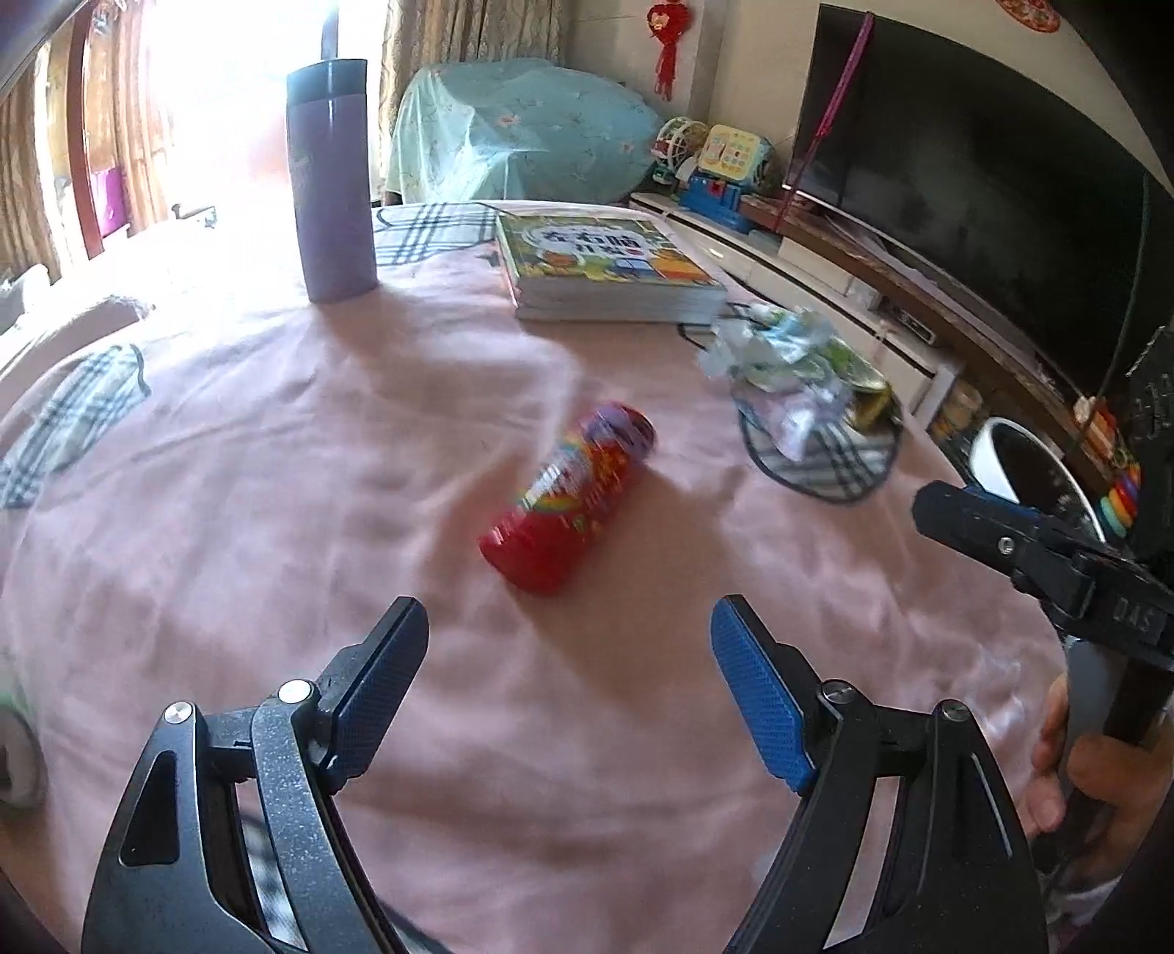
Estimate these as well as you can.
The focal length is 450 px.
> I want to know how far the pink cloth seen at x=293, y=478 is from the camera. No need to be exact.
7 inches
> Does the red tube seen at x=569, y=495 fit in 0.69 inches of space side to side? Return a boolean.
False
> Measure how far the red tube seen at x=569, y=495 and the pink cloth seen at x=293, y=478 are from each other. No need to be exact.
5 inches
